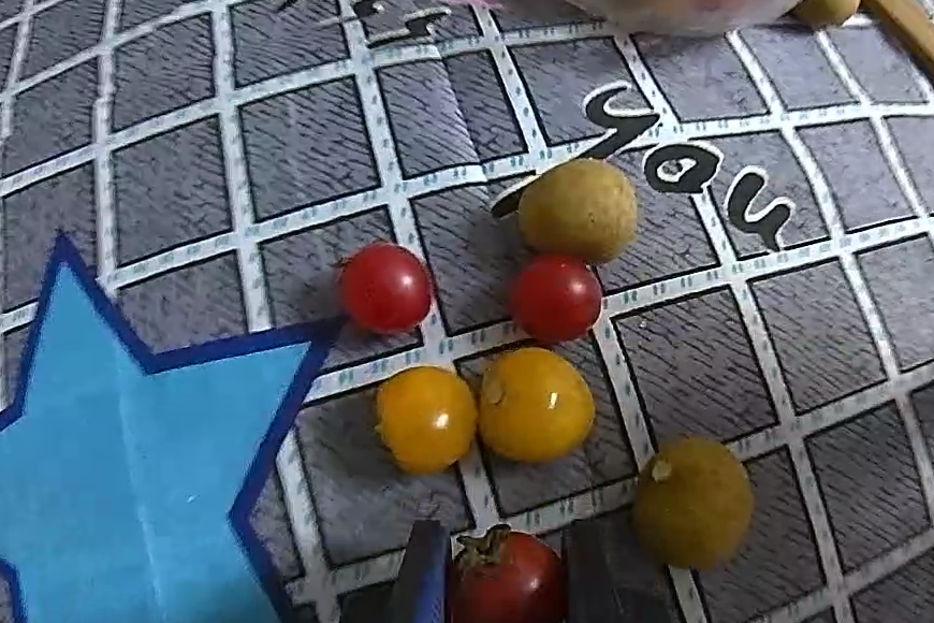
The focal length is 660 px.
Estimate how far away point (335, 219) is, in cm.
15.8
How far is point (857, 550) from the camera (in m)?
0.15
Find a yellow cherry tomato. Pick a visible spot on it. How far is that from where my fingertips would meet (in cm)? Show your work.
Where the fingertips would meet: at (505, 541), depth ≈ 13.1 cm
Yellow cherry tomato: at (539, 408), depth ≈ 13.1 cm
Forward = object depth − fingertip depth = 13.1 − 13.1 = 0.0 cm
Right of the fingertips ≈ 0.7 cm
Down from the fingertips ≈ -2.7 cm
Total distance = √(forward² + right² + down²) = √(0.0² + 0.7² + (-2.7)²) = 2.8 cm
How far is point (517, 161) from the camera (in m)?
0.17
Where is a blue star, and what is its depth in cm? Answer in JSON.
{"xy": [110, 491], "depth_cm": 13.5}
